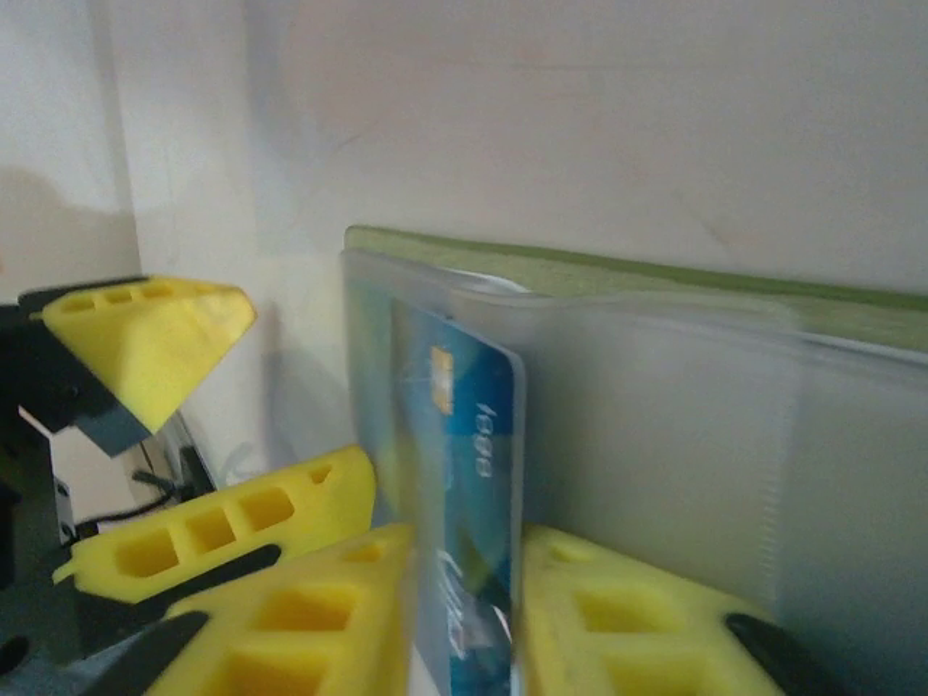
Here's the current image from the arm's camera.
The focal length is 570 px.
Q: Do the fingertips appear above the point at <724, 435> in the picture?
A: No.
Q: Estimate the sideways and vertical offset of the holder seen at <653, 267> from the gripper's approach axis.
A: Right 2.5 cm, up 4.7 cm.
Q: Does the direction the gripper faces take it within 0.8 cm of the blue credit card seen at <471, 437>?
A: No.
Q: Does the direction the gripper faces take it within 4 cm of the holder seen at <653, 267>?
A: No.
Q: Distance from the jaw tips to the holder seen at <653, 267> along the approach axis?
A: About 0.6 cm.
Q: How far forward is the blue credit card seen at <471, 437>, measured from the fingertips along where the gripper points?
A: About 0.5 cm.
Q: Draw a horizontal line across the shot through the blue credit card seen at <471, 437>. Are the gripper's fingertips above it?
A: No.
